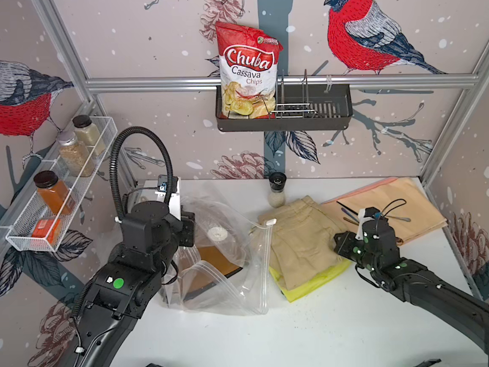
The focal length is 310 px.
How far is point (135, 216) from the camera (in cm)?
46.6
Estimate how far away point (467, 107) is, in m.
0.998
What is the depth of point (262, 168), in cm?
125.1
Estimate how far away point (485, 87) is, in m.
0.942
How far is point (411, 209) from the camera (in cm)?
113.3
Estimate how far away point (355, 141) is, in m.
1.183
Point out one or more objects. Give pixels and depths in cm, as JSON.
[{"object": "black lid pepper grinder", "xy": [277, 179], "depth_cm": 107.8}]
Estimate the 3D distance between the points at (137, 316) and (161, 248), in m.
0.108
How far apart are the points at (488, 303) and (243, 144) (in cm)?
96.2
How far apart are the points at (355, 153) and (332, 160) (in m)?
0.089
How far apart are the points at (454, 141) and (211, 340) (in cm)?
105.4
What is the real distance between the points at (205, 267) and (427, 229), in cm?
79.7
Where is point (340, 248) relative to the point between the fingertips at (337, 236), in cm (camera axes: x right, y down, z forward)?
-1.9, 2.0, -11.0
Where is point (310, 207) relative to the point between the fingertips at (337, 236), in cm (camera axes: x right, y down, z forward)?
-6.2, -8.2, 9.3
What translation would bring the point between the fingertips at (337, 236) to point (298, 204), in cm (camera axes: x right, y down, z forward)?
-9.6, -9.0, 12.6
